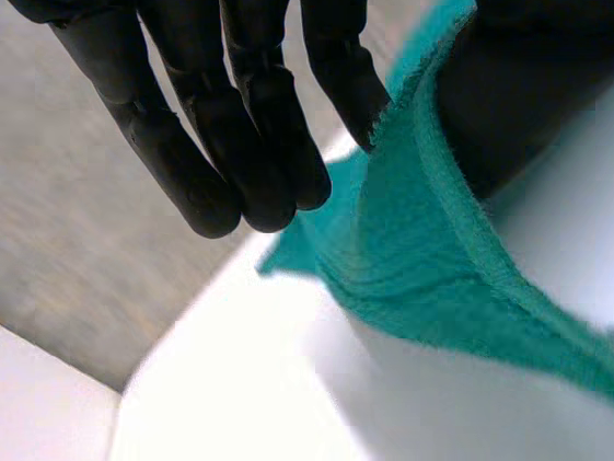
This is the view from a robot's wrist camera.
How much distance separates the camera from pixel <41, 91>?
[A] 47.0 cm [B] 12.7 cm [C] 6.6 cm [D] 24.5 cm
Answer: [A] 47.0 cm
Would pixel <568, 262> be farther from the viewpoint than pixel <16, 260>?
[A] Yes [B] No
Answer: [B] No
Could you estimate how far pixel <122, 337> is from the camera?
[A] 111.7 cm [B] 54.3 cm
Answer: [B] 54.3 cm
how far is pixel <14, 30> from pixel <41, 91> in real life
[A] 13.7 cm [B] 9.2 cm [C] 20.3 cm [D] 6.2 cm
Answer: [D] 6.2 cm
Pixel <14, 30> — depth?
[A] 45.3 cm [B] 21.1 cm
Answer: [A] 45.3 cm
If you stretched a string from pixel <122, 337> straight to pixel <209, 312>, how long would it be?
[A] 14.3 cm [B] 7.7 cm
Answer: [A] 14.3 cm
